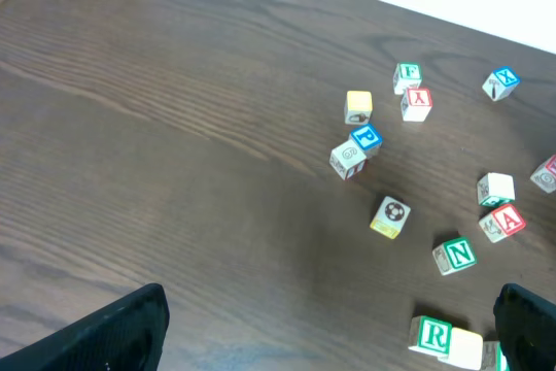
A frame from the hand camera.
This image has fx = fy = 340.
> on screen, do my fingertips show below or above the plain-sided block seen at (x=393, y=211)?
Below.
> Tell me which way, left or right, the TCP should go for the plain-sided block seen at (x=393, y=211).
Right.
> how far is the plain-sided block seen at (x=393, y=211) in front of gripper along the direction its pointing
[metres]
0.238 meters.
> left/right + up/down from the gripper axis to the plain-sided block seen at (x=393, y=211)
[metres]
Right by 0.069 meters / down by 0.110 meters.
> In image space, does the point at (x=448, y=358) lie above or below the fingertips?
Below.
